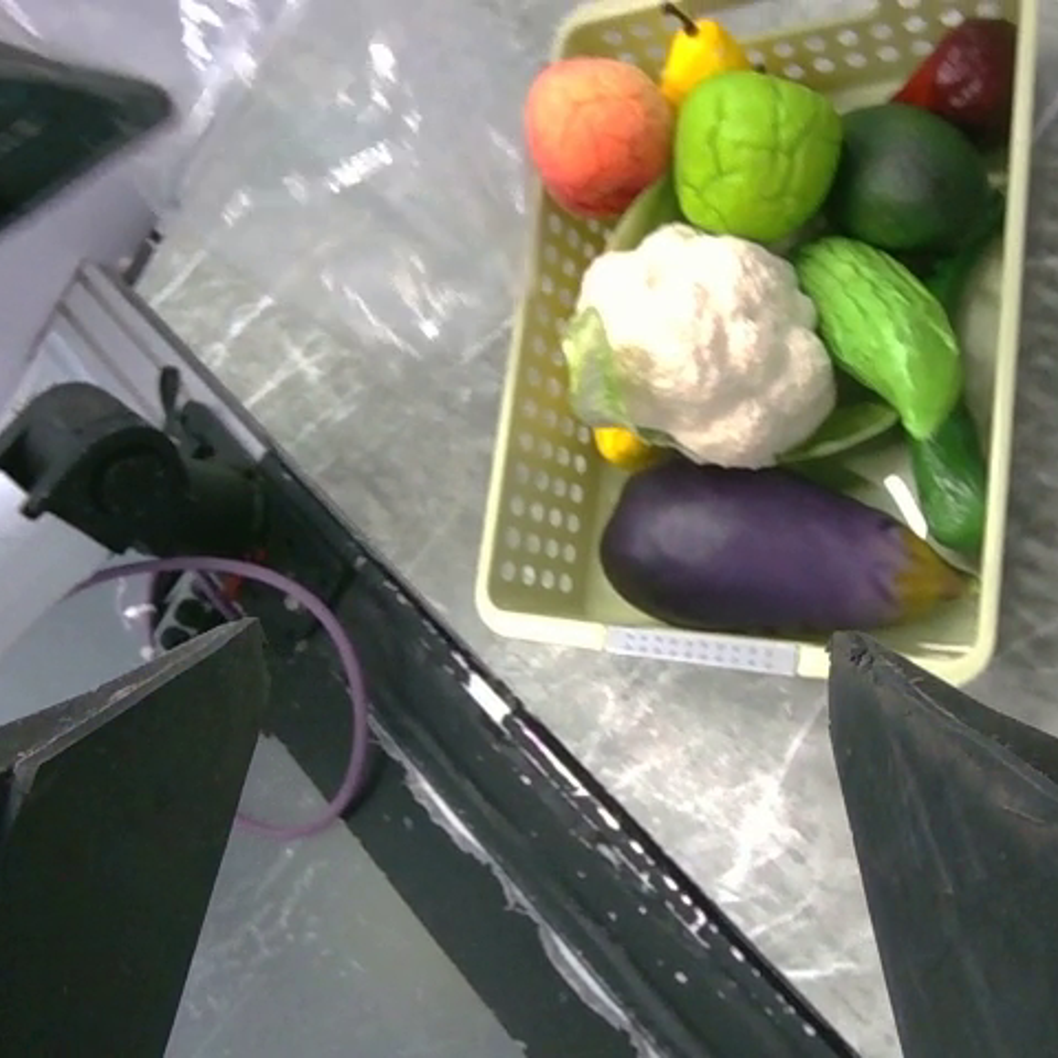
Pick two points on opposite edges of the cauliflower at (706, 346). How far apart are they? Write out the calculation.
Physical size ≈ 8.2 cm
Opposite edges: (673, 446), (742, 241)
Size in pixels = sqrt((742 - 673)^2 + (446 - 241)^2) = 216 px
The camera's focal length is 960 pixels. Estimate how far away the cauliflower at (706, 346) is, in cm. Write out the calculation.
Depth = focal length * physical size / size in pixels = 960 * 8.2 / 216 = 36.4 cm
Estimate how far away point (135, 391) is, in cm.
69.2
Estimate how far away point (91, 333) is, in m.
0.730
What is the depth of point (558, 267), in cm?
45.0
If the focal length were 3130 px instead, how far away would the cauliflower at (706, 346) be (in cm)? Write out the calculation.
Depth = focal length * physical size / size in pixels = 3130 * 8.2 / 216 = 118.8 cm
